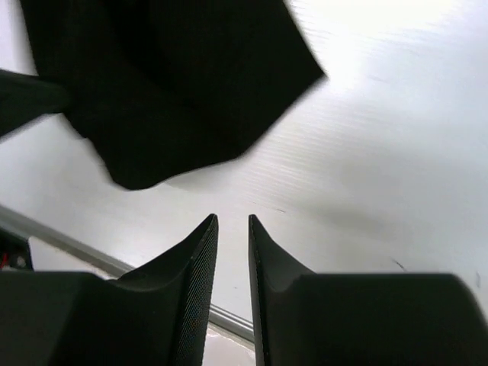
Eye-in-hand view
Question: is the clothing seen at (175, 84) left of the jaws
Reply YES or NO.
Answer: YES

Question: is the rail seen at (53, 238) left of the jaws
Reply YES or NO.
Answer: YES

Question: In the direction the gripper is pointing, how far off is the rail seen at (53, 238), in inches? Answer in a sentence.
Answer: The forward offset of the rail seen at (53, 238) from the gripper's fingertips along the gripper's axis is 5.9 inches.

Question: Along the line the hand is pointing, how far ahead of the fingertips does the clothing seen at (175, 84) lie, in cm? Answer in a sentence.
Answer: The axial distance from the jaws to the clothing seen at (175, 84) is 16.6 centimetres.

